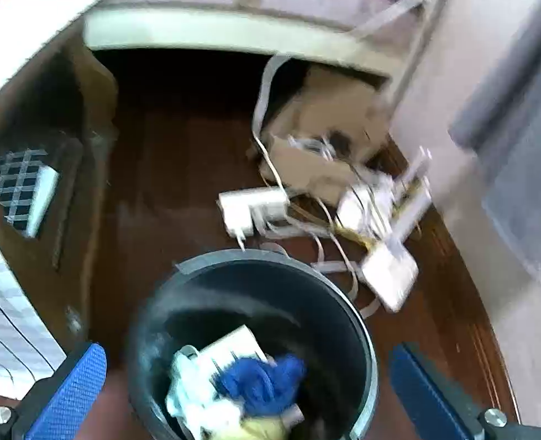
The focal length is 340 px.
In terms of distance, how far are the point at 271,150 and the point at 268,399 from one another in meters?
0.531

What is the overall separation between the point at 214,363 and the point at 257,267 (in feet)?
0.517

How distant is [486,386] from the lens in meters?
0.546

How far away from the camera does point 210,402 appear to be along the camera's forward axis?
377 millimetres

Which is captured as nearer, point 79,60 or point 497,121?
point 497,121

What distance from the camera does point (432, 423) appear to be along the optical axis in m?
0.072

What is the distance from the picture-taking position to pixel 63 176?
577 mm

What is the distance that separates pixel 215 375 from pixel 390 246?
0.454m

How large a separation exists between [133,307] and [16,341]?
9.67 inches

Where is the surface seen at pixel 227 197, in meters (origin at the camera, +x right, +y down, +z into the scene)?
(-0.085, -0.045, 0.677)

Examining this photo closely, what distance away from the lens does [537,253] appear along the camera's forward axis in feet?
1.100

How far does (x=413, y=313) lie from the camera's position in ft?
2.115

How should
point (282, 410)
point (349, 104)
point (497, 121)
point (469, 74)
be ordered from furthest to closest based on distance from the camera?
point (349, 104), point (469, 74), point (497, 121), point (282, 410)

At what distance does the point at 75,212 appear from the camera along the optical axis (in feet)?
1.737

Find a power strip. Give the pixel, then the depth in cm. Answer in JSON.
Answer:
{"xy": [254, 207], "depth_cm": 67.1}

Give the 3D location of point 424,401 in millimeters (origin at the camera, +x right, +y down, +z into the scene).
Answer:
(45, 50, 79)

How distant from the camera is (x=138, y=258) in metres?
0.599

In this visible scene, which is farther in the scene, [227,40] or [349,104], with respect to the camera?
[349,104]

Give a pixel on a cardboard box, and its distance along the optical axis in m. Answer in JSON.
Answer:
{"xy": [326, 124], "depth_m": 0.921}

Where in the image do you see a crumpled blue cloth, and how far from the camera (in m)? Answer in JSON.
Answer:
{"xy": [265, 384], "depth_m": 0.366}
